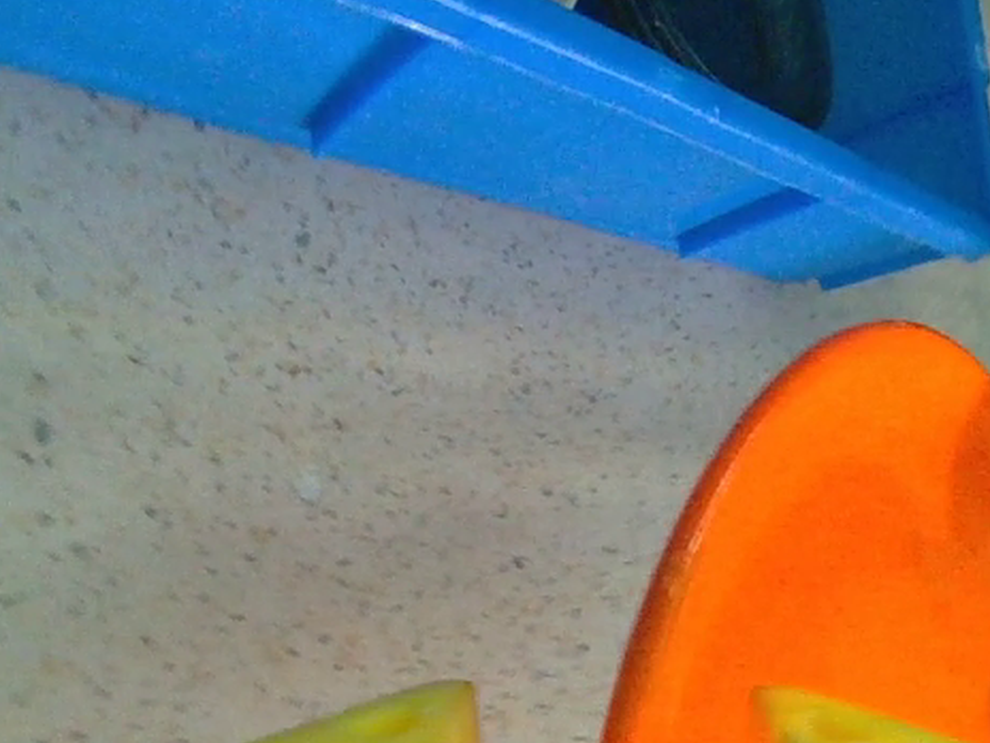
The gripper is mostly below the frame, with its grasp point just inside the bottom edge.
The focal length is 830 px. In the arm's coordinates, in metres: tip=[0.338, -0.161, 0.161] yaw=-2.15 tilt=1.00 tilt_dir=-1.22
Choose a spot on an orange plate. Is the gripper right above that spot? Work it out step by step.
Orange plate: at (867, 554)
Where the gripper would land: (196, 683)
Offset right in the image ~ 0.062 m
Offset up in the image ~ 0.025 m
Image right, in the arm's axes = (cos(yaw), sin(yaw)) = (cos(-2.15), sin(-2.15)) = (-0.547, -0.837)
Image up, in the arm's axes = (-sin(yaw), cos(yaw)) = (0.837, -0.547)
Move = offset right * image right + offset up * image up = 0.062 * (-0.547, -0.837) + 0.025 * (0.837, -0.547) = (-0.013, -0.066) m
Goal = tip + move = (0.338, -0.161) + (-0.013, -0.066) = (0.325, -0.227) m
Length of the move = sqrt((-0.013)**2 + (-0.066)**2) = 0.067 m
Lined up (within 0.02 m)? 0.067 >= 0.02, so no
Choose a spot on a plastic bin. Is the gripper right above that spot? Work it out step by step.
Plastic bin: at (316, 30)
Where the gripper would land: (196, 683)
Offset right in the image ~ -0.014 m, ignoring height (the point only appears right of the landing spot because of the viewpoint)
Offset up in the image ~ 0.137 m
Image right, in the arm's axes = (cos(yaw), sin(yaw)) = (cos(-2.15), sin(-2.15)) = (-0.547, -0.837)
Image up, in the arm's axes = (-sin(yaw), cos(yaw)) = (0.837, -0.547)
Move = offset right * image right + offset up * image up = -0.014 * (-0.547, -0.837) + 0.137 * (0.837, -0.547) = (0.122, -0.063) m
Goal = tip + move = (0.338, -0.161) + (0.122, -0.063) = (0.460, -0.224) m
Length of the move = sqrt(0.122**2 + (-0.063)**2) = 0.137 m
Lined up (within 0.02 m)? 0.137 >= 0.02, so no
